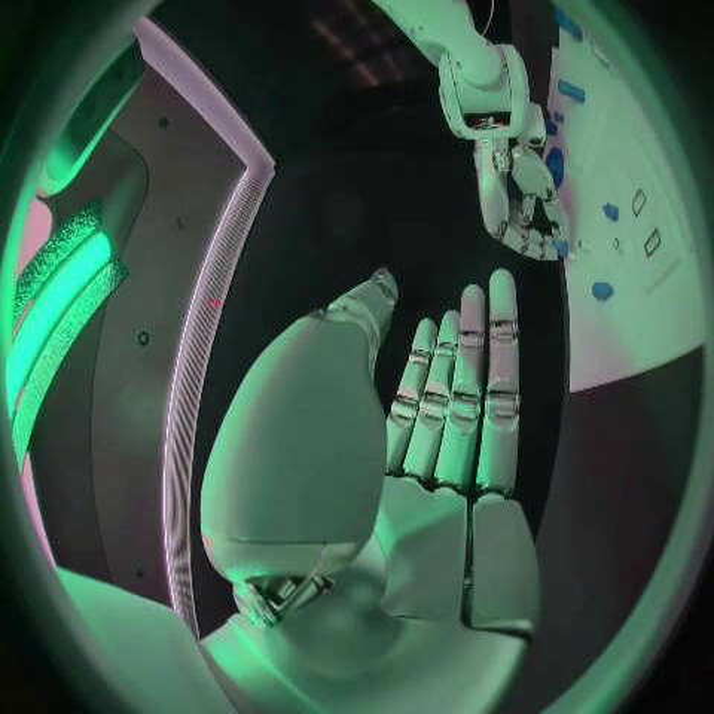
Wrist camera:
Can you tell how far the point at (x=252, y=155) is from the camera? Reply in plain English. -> From the viewpoint of this photo, the point at (x=252, y=155) is 1379 mm away.
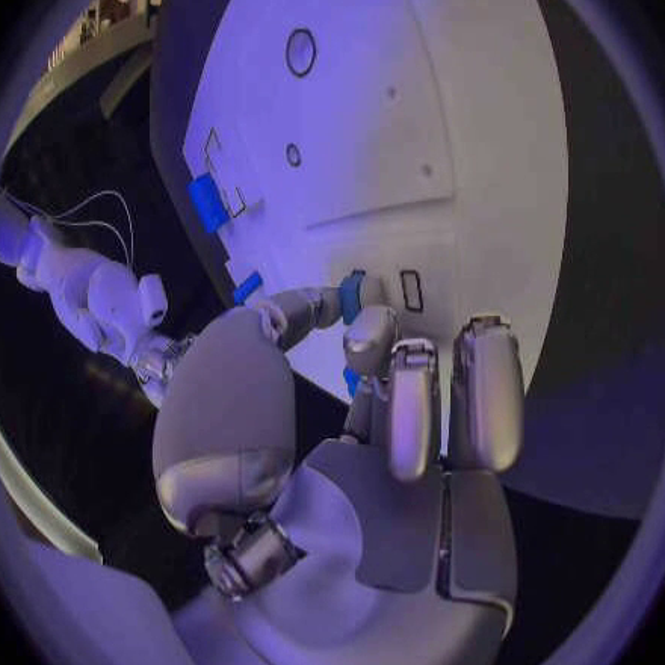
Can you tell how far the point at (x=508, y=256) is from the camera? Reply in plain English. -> From the viewpoint of this photo, the point at (x=508, y=256) is 73 mm away.
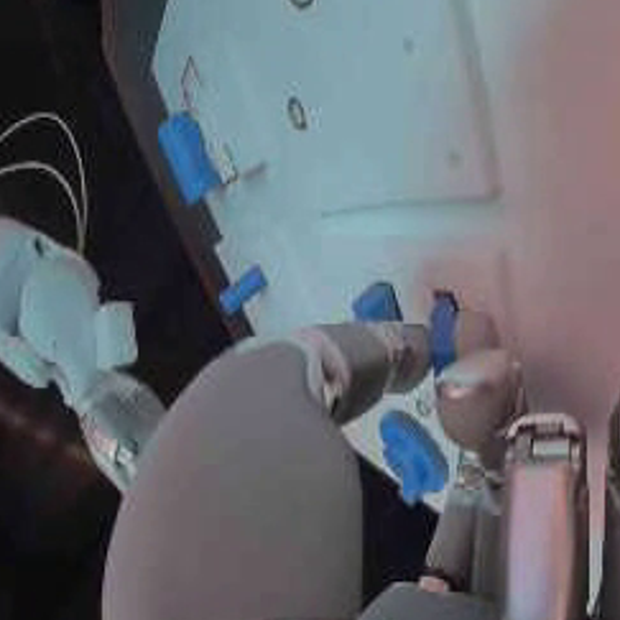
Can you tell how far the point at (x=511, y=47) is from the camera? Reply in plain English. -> From the viewpoint of this photo, the point at (x=511, y=47) is 77 mm away.
